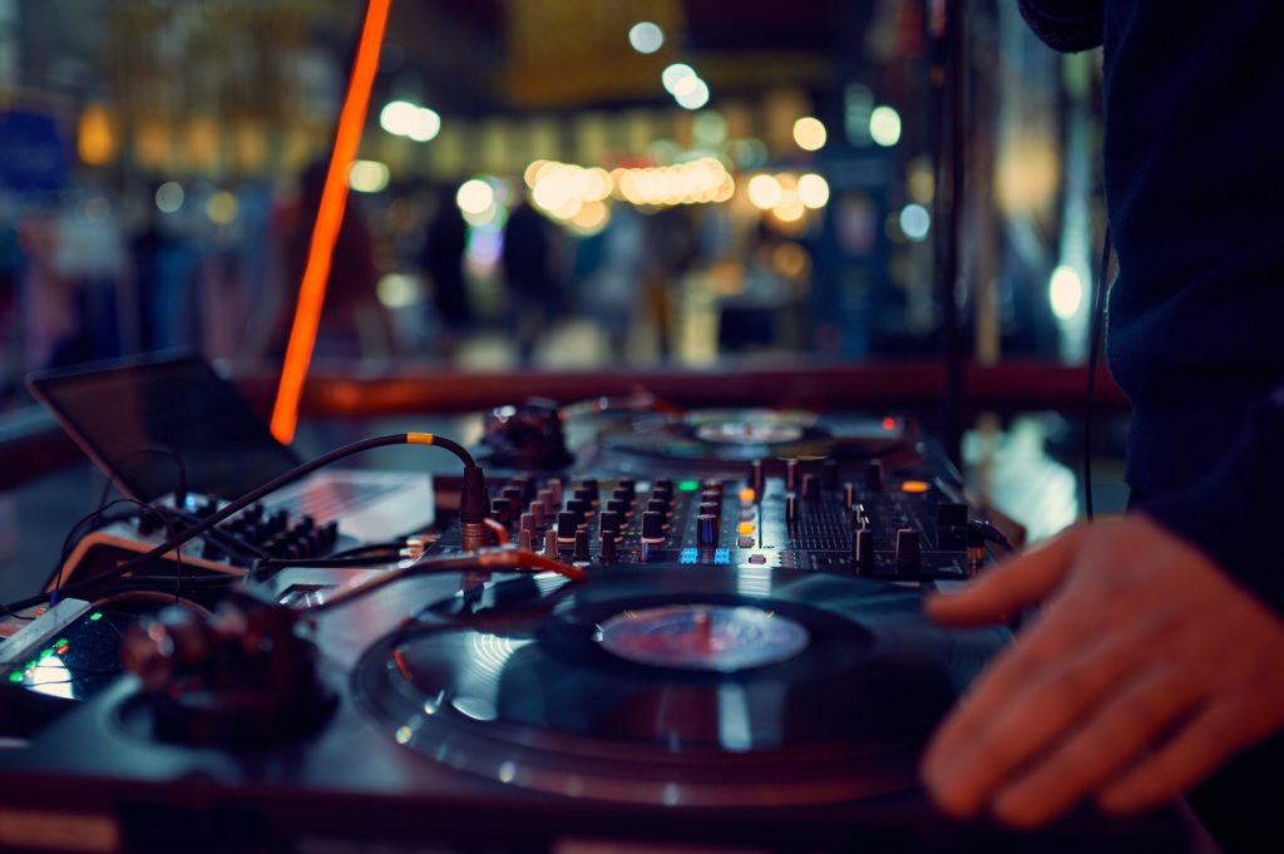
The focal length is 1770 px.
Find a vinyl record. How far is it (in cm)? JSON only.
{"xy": [677, 686], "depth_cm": 77.4}
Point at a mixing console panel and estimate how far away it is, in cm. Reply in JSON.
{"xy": [749, 522], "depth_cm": 106.0}
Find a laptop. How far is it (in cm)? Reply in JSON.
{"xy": [216, 444], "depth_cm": 133.8}
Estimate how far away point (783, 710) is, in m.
0.758
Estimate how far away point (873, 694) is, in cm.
77.3
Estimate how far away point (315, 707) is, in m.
0.769
